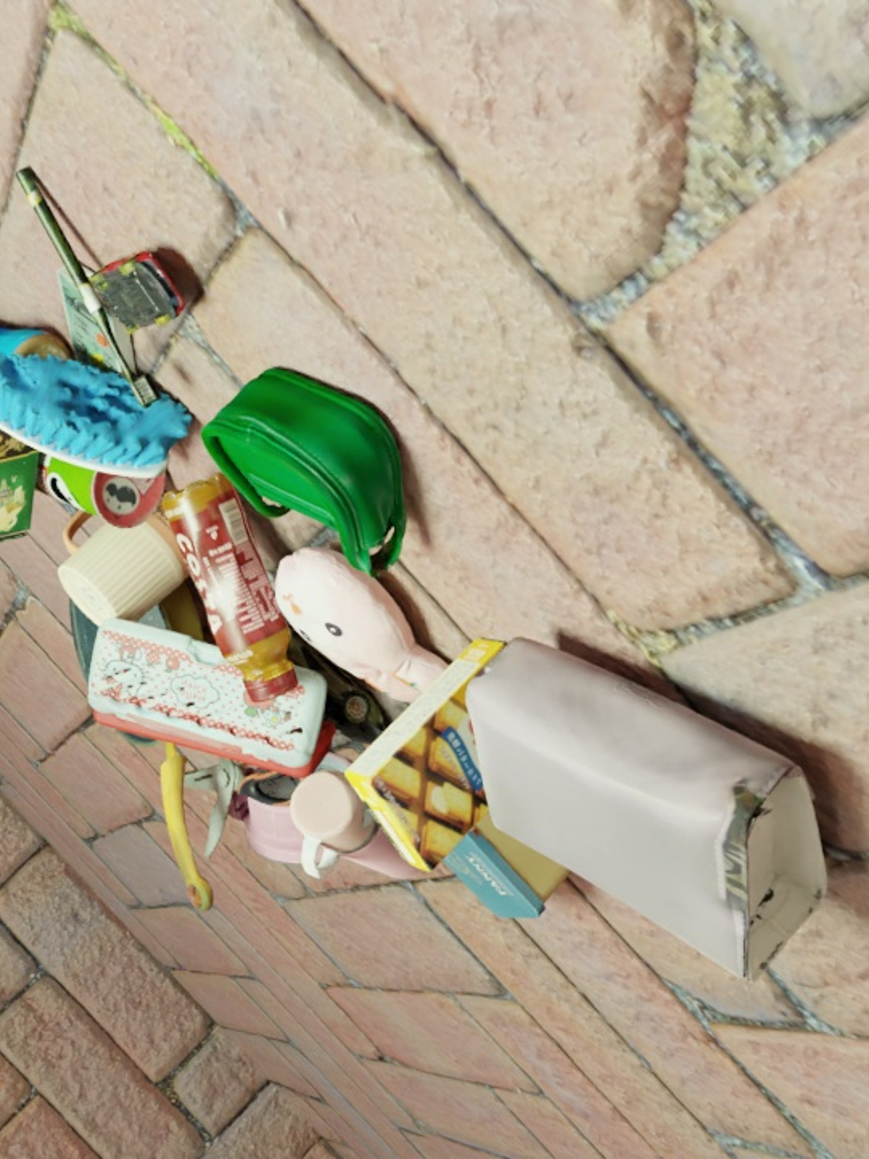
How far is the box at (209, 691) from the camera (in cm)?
121.4
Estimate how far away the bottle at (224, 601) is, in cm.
113.0
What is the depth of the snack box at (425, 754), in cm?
99.3
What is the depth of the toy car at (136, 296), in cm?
98.7
